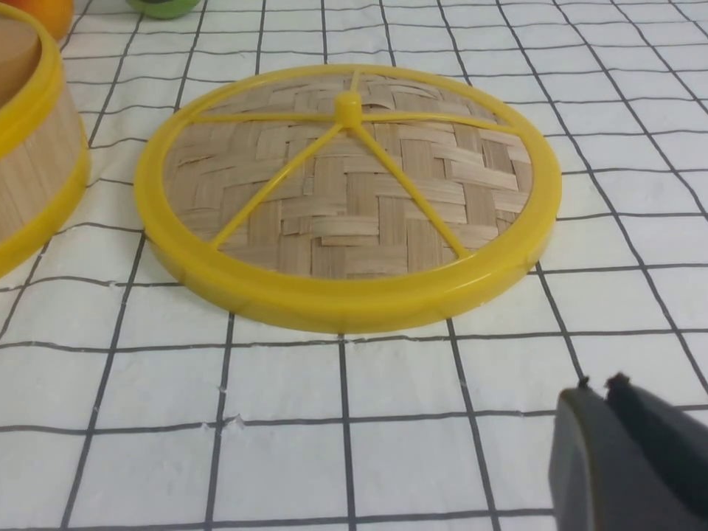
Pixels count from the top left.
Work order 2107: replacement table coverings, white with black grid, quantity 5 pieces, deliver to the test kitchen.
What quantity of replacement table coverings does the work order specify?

The work order specifies 5 pieces.

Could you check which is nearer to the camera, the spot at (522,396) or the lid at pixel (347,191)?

the spot at (522,396)

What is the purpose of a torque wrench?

Tightening fasteners to a set torque

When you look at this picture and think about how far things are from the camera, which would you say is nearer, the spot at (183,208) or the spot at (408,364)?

the spot at (408,364)

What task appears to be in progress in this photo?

Handling a woven steamer lid

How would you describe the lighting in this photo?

Bright and fairly even

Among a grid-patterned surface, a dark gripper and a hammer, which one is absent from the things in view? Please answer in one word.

Hammer

